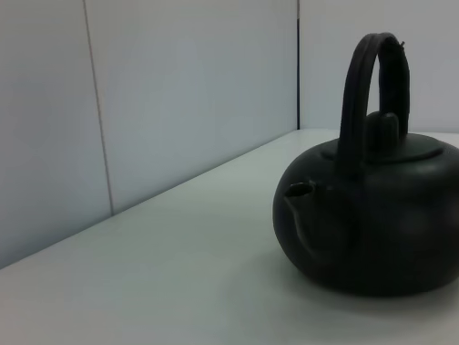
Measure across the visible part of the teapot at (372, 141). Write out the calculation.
Real size ≈ 15.7 cm
Opposite edges: (372, 34), (372, 296)
Apparent size = 296 - 34 = 262 px
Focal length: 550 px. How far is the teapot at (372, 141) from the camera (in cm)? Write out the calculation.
Depth = focal length × real size / apparent size = 550 × 15.7 / 262 = 33.0 cm
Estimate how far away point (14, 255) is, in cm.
47.4
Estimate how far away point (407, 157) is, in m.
0.329
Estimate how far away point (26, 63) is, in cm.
45.4
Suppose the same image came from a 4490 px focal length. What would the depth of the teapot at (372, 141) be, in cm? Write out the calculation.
Depth = focal length × real size / apparent size = 4490 × 15.7 / 262 = 269.1 cm
